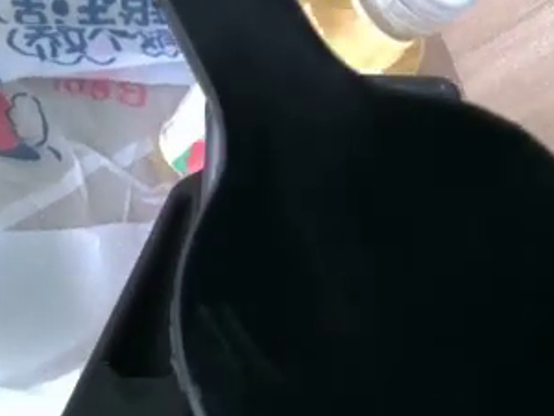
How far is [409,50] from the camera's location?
221 mm

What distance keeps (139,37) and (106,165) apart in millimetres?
71

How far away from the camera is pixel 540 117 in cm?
46.3

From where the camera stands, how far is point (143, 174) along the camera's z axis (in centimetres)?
30.4

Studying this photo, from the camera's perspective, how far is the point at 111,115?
305 millimetres

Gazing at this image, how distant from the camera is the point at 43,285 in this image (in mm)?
239

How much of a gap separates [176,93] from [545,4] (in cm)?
29.7

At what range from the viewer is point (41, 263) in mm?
246

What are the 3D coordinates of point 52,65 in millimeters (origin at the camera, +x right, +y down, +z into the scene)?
(-107, -68, 283)

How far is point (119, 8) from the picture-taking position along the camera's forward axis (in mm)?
313

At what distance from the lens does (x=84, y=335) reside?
0.773 ft

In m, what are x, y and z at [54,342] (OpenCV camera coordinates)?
(-0.085, 0.052, 0.225)

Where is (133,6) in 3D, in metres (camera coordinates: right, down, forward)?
(-0.077, -0.107, 0.318)

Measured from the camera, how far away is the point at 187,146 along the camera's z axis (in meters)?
0.287

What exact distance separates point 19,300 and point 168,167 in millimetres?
111
